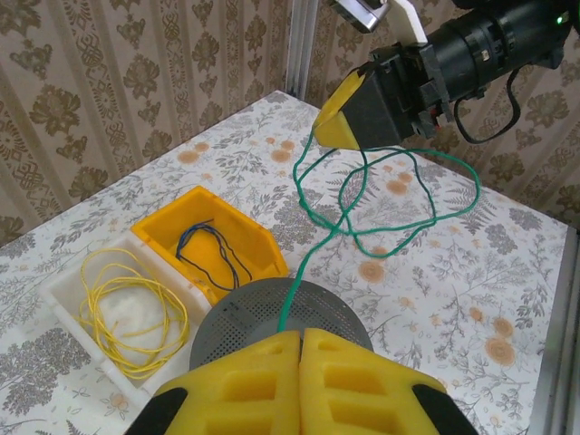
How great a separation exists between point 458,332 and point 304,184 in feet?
1.161

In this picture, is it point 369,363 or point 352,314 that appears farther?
point 352,314

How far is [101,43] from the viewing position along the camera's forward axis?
19.11 inches

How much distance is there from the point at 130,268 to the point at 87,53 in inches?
11.77

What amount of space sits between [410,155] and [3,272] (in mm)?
734

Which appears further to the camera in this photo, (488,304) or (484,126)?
(484,126)

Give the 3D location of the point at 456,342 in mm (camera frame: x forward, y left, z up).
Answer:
(482, -225, -171)

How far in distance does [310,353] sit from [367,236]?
535 mm

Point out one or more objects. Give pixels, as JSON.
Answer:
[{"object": "green cable", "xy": [324, 240]}]

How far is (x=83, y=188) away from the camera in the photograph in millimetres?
574

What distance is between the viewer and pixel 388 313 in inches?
19.76

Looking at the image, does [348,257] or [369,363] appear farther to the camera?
[348,257]

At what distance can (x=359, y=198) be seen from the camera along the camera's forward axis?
25.64 inches

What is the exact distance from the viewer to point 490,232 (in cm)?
63.5

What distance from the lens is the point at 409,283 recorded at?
541mm

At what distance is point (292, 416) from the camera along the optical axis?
0.057 metres

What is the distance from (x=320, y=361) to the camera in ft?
0.242

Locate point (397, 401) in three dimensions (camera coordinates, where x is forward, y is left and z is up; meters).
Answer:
(0.060, -0.018, -0.031)
